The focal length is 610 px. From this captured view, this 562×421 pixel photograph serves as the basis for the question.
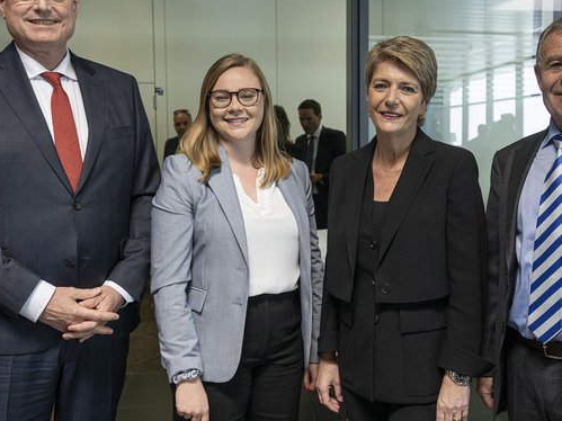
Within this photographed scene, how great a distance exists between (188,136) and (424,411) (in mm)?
1084

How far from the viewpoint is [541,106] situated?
3688 mm

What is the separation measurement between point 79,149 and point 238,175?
478 millimetres

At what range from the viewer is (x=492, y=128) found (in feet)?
12.2

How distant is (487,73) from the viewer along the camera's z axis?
367 cm

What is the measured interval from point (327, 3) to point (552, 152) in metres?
7.05

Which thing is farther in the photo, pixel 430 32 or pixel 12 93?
pixel 430 32

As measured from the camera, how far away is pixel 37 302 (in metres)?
1.72

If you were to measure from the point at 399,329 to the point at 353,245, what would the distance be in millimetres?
270

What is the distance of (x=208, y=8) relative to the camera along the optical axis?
8121mm

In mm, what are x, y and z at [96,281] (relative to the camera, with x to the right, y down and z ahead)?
(-559, 217, 1882)

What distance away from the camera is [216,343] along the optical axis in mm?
1814

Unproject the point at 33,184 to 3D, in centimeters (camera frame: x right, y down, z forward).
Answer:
(-70, -8, 177)

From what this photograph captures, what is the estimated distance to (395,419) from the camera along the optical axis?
5.73ft

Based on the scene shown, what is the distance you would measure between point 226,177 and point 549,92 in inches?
38.3

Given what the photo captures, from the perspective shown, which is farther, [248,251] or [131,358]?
[131,358]

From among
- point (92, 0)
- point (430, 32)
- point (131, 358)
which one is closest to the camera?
point (430, 32)

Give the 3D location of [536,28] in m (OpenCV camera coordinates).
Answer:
(1.58, -1.12, 3.69)

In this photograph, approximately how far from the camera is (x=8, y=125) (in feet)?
5.79

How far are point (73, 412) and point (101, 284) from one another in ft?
1.33

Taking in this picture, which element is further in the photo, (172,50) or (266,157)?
(172,50)

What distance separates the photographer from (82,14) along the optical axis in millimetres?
7885

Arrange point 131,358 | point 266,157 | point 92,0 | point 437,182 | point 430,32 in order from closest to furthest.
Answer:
point 437,182, point 266,157, point 430,32, point 131,358, point 92,0
